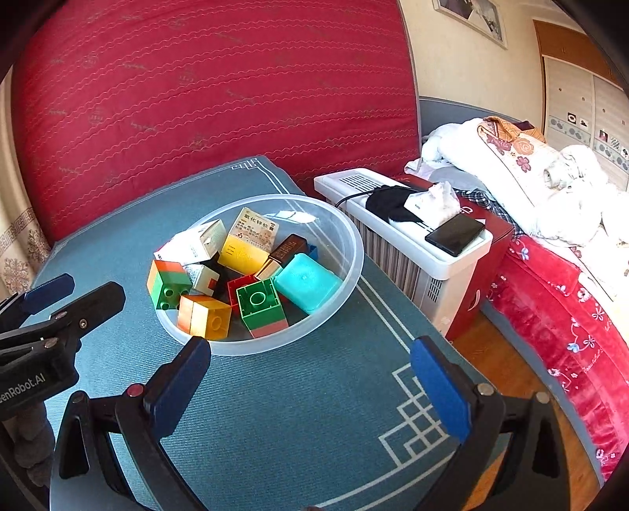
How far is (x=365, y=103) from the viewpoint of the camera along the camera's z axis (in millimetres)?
754

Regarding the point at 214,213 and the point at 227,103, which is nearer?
the point at 214,213

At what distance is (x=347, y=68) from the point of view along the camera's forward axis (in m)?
0.651

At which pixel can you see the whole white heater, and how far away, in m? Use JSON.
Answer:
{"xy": [397, 235], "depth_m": 0.471}

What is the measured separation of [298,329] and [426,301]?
425 mm

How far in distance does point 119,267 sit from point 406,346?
42.2 centimetres

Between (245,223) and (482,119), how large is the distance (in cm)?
127.6

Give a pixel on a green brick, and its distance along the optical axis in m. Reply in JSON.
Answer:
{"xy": [259, 307], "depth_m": 0.181}

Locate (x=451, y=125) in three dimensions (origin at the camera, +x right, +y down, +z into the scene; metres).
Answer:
(0.747, -0.756, 0.941)

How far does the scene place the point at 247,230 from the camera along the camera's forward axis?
22.1 centimetres

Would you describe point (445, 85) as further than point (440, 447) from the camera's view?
Yes

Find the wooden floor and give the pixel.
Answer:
[511,365]

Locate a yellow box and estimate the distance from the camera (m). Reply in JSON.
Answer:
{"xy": [247, 239], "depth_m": 0.212}

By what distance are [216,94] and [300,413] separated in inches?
31.43

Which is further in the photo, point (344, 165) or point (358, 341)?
point (344, 165)

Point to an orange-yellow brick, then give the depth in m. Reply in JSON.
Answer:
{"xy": [205, 316], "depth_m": 0.180}

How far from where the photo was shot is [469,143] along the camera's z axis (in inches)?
29.98

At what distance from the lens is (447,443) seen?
112mm

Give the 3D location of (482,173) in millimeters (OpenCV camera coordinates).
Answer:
(695, -385, 731)

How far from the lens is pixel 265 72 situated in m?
0.570

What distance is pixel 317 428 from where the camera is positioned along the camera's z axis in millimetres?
141

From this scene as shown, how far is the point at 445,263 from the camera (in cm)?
37.7

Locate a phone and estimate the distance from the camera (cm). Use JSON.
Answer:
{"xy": [453, 233], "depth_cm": 42.0}
